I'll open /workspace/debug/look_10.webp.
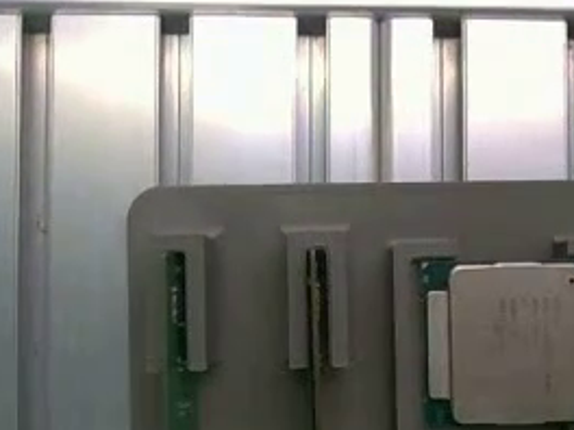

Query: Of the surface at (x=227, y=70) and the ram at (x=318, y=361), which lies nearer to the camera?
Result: the ram at (x=318, y=361)
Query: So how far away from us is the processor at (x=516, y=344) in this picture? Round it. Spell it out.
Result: nine inches
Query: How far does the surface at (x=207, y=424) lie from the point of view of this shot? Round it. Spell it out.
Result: nine inches
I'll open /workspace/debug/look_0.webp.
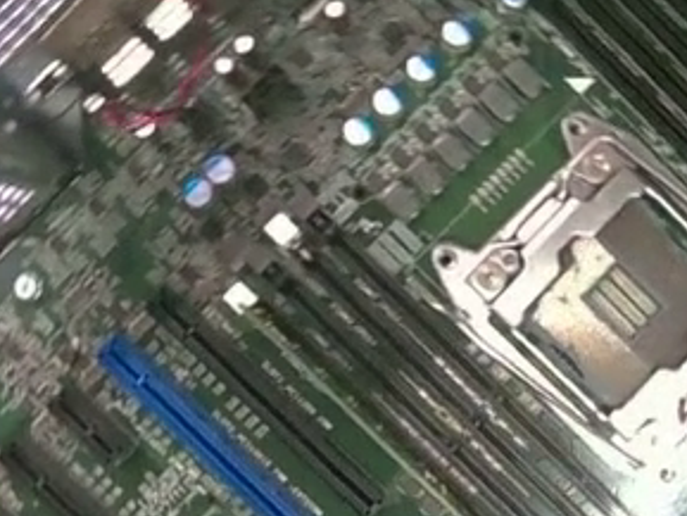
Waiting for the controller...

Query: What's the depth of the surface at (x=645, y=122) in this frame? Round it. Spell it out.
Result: eleven inches
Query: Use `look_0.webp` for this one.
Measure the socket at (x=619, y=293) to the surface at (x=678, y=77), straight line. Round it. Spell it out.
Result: three inches
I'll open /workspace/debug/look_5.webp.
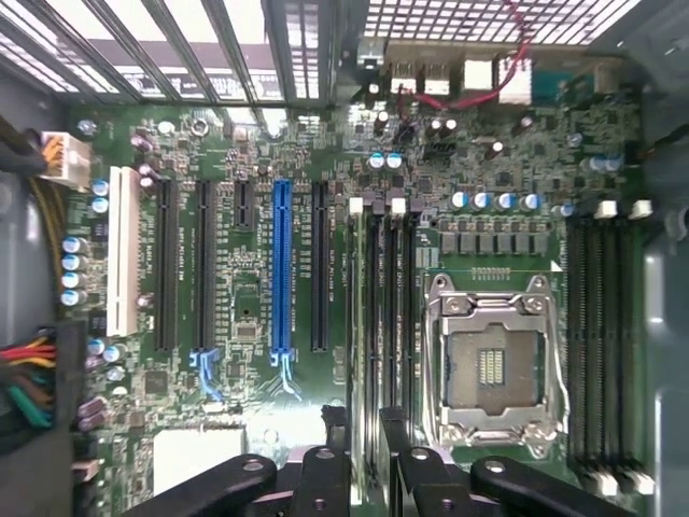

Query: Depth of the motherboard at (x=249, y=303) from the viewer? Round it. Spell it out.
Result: nine inches
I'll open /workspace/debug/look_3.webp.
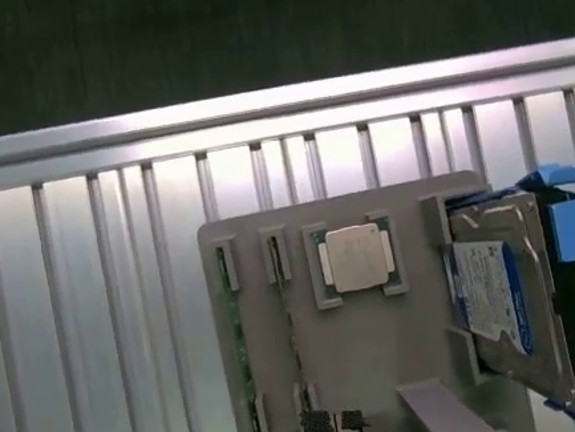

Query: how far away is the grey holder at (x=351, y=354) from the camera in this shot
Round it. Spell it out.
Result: fourteen inches
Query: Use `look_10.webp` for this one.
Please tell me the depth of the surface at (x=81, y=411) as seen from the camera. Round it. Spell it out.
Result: ten inches
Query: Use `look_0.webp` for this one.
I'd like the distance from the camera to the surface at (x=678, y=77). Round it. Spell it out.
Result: eleven inches
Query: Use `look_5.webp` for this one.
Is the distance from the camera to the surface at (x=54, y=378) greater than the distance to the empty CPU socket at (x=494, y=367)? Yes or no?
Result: no
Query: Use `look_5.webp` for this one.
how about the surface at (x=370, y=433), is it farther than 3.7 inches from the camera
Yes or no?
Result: yes
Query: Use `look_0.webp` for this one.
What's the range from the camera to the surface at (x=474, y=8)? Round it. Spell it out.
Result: eleven inches
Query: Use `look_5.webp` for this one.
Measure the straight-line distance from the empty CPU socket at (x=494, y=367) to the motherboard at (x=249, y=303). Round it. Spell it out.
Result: six inches
